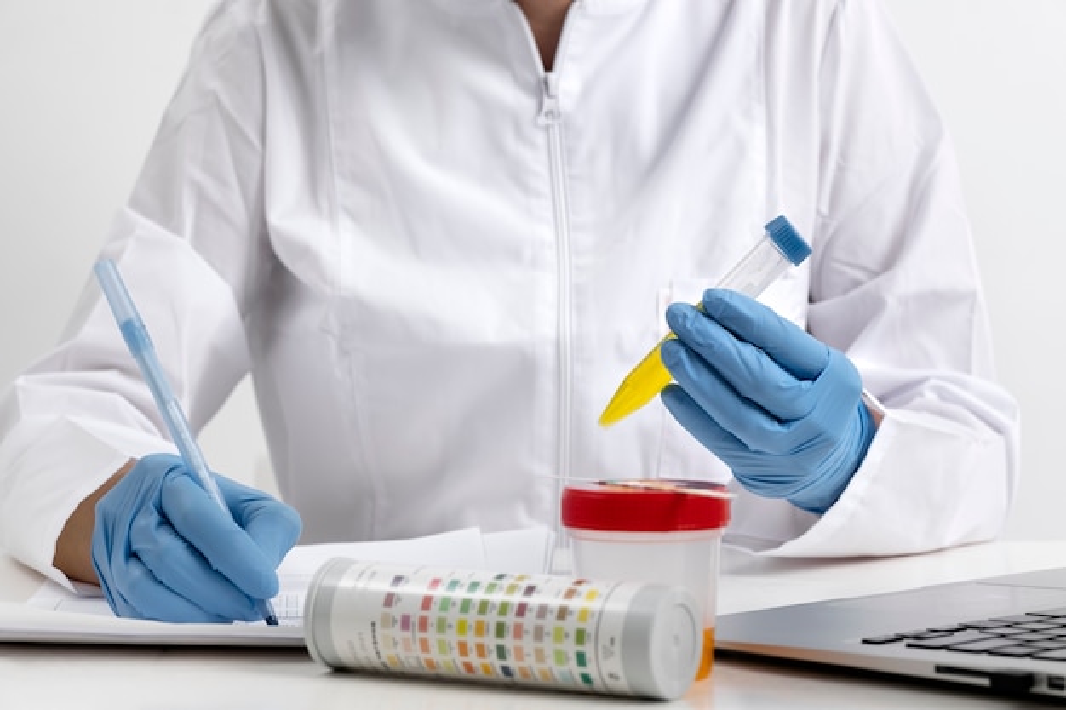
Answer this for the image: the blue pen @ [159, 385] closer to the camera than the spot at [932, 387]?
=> yep
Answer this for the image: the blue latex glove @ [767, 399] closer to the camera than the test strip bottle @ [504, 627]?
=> nope
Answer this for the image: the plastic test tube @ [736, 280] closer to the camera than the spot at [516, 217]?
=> yep
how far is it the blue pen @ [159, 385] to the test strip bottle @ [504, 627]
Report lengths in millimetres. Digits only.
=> 207
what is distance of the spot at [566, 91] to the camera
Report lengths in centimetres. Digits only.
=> 115.9
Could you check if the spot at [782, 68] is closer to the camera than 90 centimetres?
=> nope
